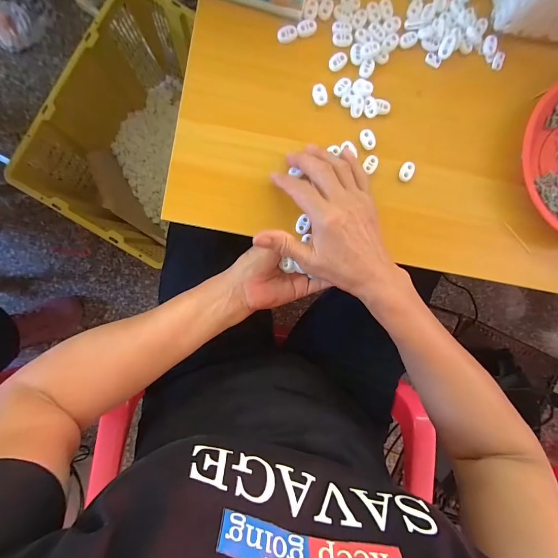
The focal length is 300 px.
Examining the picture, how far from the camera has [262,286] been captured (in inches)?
13.65

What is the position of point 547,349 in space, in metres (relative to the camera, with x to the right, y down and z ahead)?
(0.842, 0.221, 0.945)

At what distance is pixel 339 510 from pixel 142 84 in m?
0.917

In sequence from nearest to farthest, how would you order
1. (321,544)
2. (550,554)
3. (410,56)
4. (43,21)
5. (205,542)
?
1. (205,542)
2. (321,544)
3. (550,554)
4. (410,56)
5. (43,21)

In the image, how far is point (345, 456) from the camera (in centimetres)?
26.1

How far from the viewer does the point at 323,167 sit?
0.991ft

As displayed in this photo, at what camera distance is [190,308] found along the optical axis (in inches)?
12.70

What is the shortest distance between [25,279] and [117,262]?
0.242 metres

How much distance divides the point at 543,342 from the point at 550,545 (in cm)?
96.2

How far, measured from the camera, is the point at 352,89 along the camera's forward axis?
0.335m

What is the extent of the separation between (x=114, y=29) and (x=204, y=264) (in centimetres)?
58.1

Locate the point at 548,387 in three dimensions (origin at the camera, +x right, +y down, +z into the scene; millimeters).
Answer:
(520, 209, 580)

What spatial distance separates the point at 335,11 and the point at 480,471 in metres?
0.490

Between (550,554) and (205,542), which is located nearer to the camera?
(205,542)

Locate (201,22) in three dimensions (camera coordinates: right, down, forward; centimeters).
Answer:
(-8.2, -27.1, 31.8)

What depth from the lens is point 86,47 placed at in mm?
584

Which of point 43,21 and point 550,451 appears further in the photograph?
point 550,451

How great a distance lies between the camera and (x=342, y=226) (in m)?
0.282

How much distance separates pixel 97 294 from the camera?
2.688 feet

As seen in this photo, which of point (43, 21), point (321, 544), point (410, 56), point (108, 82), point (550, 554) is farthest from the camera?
point (43, 21)

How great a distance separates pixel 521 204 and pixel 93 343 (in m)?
0.481

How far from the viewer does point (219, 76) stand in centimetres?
32.0
